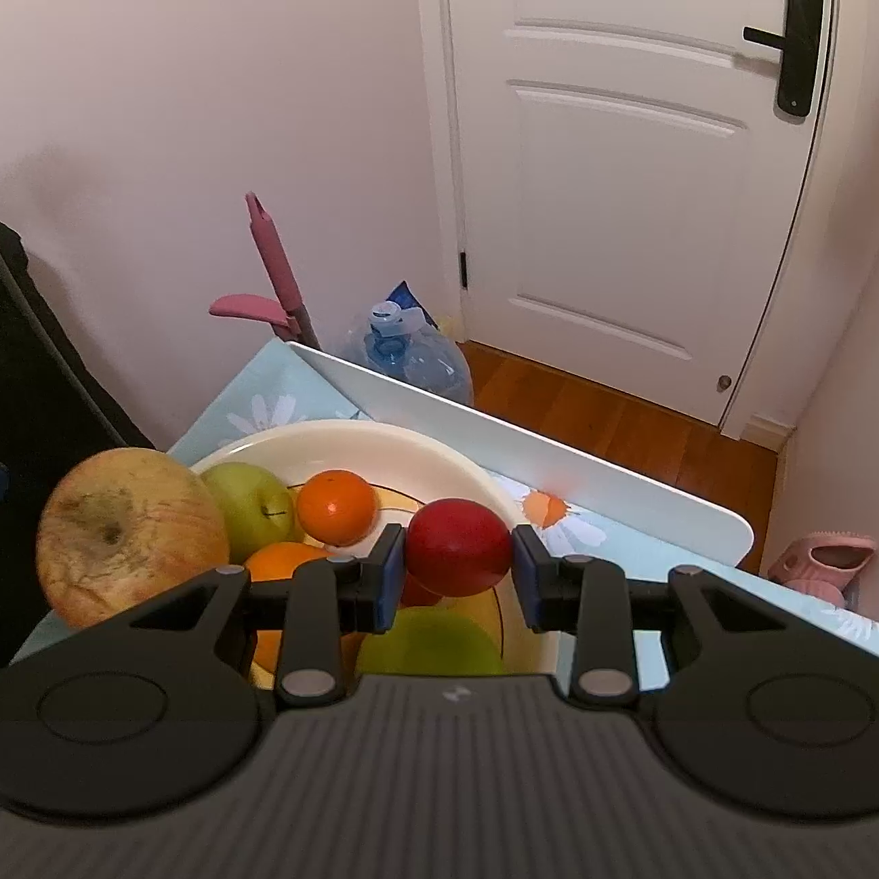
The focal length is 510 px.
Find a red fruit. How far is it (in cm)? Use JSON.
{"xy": [459, 542], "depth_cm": 13.0}
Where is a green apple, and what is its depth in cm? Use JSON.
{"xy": [247, 498], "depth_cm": 19.6}
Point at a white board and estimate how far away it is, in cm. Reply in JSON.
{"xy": [516, 434], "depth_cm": 23.3}
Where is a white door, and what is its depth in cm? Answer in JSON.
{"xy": [618, 202], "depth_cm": 95.9}
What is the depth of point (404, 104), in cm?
93.7
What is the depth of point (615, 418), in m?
1.27
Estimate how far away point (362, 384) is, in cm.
27.0
